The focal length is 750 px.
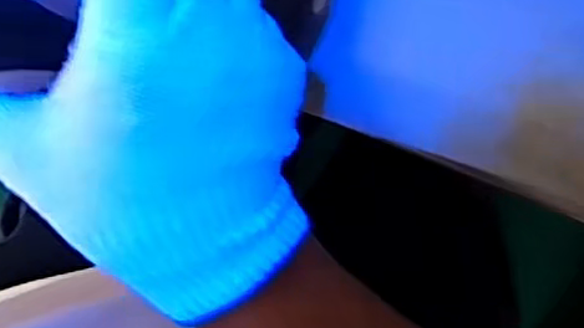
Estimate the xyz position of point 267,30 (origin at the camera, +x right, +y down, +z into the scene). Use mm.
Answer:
(-9, -51, 294)

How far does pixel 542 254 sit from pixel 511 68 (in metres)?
0.721

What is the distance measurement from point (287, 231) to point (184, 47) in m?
0.093

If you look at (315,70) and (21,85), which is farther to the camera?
(315,70)

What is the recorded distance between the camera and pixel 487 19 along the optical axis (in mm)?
396

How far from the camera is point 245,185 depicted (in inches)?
11.65

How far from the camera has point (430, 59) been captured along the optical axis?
40.3 cm

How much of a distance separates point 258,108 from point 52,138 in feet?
0.227

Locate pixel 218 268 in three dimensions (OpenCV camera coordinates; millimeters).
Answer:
(-26, 39, 298)

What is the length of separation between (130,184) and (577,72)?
24.6 centimetres

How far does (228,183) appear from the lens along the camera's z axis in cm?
28.7

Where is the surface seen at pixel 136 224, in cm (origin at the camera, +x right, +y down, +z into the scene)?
(-5.2, 2.1, 28.1)

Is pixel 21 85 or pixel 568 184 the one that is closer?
pixel 21 85

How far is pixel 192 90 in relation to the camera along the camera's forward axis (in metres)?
0.264

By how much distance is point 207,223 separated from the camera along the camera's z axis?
28.7cm

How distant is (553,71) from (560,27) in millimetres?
24

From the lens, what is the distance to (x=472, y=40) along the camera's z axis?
398 millimetres

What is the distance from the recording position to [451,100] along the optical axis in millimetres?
403

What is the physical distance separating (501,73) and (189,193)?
0.197 meters

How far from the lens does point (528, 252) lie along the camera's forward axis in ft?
3.482
